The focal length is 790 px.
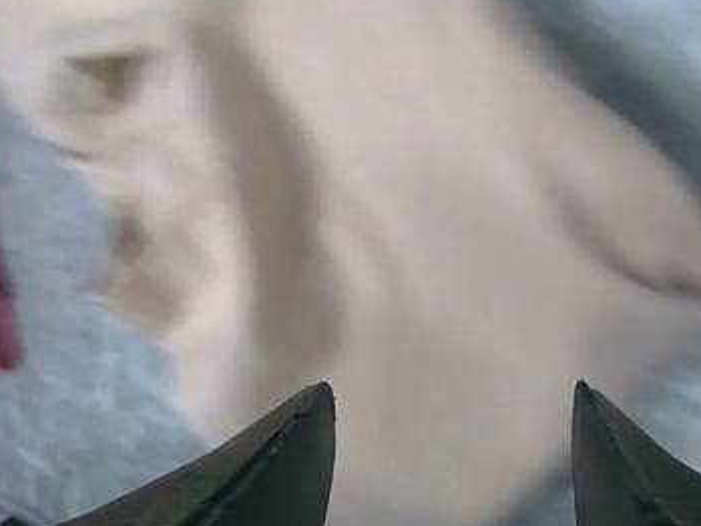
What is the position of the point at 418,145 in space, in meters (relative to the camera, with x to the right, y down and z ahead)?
(0.021, -0.035, 0.235)

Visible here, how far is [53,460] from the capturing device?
21.20 inches

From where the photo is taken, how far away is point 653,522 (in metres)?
0.08

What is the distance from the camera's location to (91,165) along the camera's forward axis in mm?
367

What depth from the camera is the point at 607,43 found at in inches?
8.06

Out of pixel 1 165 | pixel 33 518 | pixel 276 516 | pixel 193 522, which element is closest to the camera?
pixel 193 522

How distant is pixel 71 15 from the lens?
1.102 feet

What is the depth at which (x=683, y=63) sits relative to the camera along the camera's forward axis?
0.19 m

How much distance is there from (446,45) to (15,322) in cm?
38.6

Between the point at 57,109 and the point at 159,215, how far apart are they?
71mm

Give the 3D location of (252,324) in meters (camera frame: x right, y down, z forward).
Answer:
(-0.034, 0.022, 0.286)

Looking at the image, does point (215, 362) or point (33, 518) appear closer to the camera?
point (215, 362)

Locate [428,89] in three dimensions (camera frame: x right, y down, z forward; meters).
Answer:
(0.022, -0.048, 0.223)

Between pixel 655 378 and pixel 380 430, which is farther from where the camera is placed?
pixel 380 430

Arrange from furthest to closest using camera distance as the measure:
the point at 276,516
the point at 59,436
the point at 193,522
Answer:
the point at 59,436
the point at 276,516
the point at 193,522

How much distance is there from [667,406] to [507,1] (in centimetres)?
12.3

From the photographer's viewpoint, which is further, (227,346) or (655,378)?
(227,346)

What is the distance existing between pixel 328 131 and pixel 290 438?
163mm

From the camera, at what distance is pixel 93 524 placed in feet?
0.28

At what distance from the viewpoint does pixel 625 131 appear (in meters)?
0.19

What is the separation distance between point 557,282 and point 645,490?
13.3cm

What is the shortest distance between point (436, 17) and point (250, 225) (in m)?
0.10

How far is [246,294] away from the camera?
0.925ft
